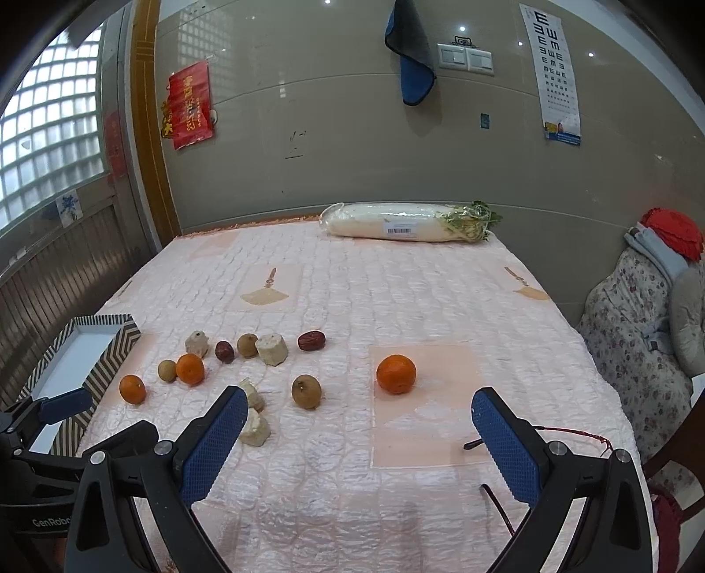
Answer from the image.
**the orange at (395, 370) how wide**
About 3.4 centimeters.

